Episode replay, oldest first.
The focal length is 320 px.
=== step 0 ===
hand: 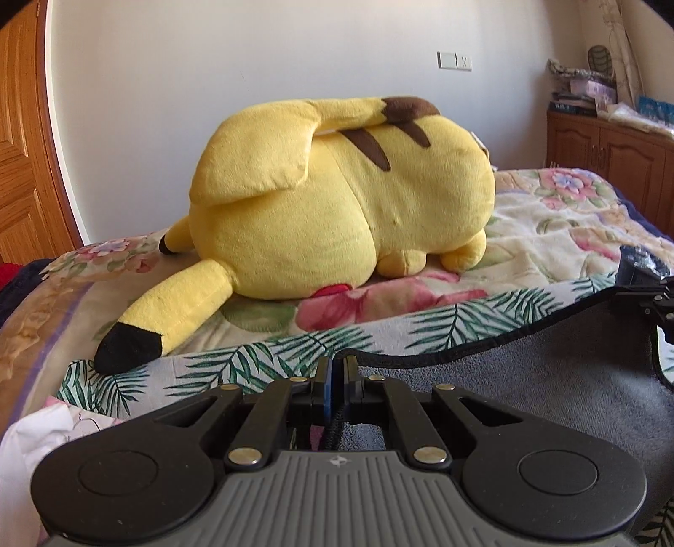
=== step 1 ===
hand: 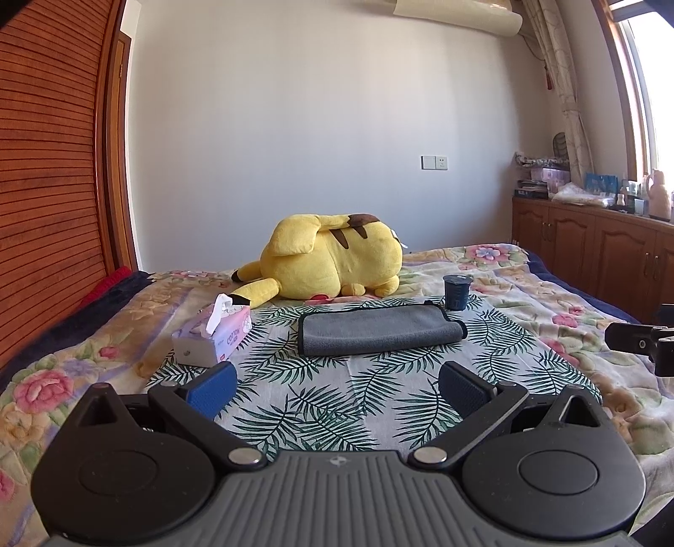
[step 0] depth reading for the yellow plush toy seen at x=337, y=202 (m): 0.32
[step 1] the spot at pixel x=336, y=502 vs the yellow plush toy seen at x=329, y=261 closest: spot at pixel x=336, y=502
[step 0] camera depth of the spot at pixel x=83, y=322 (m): 0.33
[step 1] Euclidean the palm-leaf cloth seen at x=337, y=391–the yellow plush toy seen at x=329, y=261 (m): 0.47
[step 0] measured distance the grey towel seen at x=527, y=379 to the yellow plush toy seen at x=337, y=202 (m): 0.25
